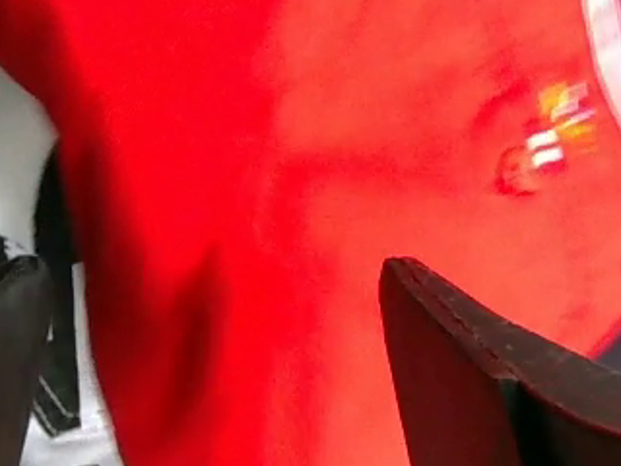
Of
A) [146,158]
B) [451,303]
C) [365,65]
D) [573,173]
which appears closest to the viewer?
[451,303]

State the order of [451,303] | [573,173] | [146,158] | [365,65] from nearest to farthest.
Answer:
[451,303] → [146,158] → [365,65] → [573,173]

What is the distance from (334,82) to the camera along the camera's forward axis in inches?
7.82

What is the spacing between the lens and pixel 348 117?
0.20m

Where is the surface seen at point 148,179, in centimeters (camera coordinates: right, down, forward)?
(-3.4, -1.1, 15.8)

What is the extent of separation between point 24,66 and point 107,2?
0.071ft

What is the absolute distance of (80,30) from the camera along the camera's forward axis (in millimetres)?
147

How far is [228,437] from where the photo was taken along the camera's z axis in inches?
6.84

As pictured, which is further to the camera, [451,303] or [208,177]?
[208,177]

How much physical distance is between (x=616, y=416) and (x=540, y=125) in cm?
20.7

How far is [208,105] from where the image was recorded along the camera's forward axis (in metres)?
0.17

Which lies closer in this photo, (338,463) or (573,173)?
(338,463)

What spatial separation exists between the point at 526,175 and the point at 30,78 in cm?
16.8

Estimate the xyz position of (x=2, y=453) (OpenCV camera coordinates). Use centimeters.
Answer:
(-5.1, 3.7, 12.4)

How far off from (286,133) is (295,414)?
0.07 meters

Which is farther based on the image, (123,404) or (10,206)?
(10,206)

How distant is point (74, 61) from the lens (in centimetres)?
14.7

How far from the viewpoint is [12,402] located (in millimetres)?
130

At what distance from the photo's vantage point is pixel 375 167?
209mm

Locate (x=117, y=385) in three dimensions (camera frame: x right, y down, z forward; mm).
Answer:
(-43, 33, 166)

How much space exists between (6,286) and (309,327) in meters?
0.08

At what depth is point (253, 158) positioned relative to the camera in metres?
0.18
